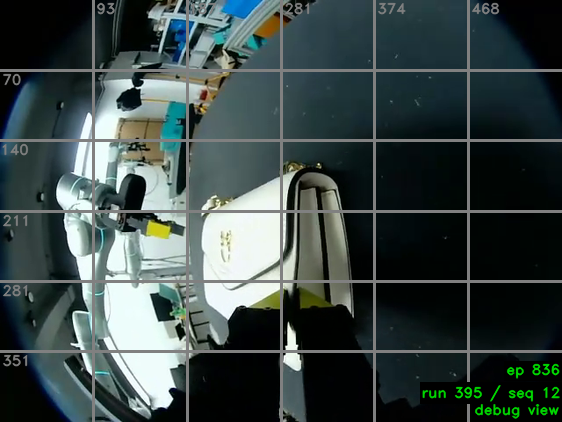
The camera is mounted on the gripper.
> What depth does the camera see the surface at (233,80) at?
33.7 cm
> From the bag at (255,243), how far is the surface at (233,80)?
41.7 cm
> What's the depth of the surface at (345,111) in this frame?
12.9 cm
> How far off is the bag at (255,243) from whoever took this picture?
13.2 cm
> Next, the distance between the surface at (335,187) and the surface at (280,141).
9.9 cm
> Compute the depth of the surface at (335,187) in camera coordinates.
13.3 cm
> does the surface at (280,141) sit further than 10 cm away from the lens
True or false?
true
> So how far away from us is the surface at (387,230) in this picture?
10.9 cm
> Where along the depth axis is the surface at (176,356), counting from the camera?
243.7 cm
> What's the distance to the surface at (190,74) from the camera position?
215.2 cm
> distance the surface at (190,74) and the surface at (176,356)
531.3 cm
